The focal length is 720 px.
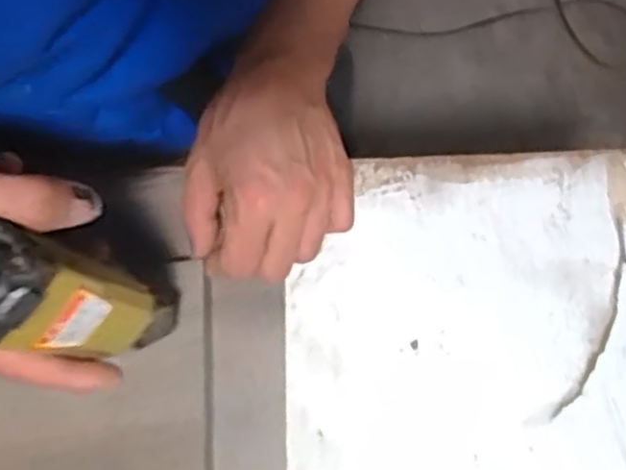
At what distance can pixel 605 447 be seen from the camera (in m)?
0.433

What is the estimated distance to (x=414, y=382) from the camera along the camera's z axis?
1.495ft

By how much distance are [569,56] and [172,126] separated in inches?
39.79

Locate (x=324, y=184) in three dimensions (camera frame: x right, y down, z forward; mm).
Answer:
(8, -31, 432)

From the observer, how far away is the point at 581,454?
1.424 ft

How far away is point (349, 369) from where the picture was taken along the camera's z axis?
46.3cm

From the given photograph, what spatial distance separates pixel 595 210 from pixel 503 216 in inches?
2.47

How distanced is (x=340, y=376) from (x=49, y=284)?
0.665 ft

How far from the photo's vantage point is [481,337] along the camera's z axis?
0.452 metres

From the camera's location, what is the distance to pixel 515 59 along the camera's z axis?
1308 mm

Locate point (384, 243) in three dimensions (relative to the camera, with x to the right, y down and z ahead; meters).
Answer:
(0.048, 0.004, 0.473)

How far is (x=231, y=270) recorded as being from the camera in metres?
0.432

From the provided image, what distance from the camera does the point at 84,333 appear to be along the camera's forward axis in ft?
1.157

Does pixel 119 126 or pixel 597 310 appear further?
pixel 119 126

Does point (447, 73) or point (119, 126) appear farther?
point (447, 73)

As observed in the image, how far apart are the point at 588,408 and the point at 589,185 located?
0.460ft

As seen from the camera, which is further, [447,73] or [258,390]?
[447,73]

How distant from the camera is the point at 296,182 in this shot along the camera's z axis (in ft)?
1.359

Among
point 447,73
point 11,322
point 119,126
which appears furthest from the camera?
point 447,73

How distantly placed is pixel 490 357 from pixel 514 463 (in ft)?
0.202

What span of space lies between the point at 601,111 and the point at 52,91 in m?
1.103

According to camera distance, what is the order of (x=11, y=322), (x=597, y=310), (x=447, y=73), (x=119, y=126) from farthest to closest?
(x=447, y=73)
(x=119, y=126)
(x=597, y=310)
(x=11, y=322)

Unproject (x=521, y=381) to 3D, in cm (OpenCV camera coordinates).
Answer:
(12.9, 8.9, 44.4)
